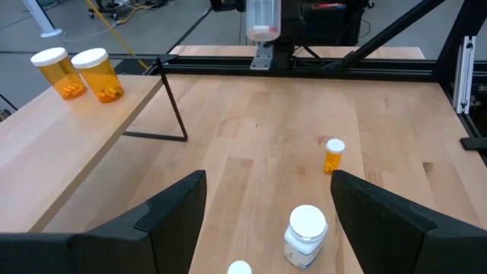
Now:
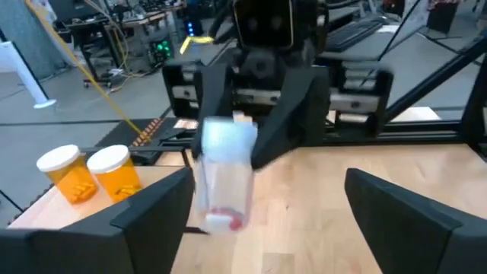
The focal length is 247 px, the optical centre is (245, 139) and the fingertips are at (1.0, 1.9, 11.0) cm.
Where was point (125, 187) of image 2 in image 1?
[108, 88]
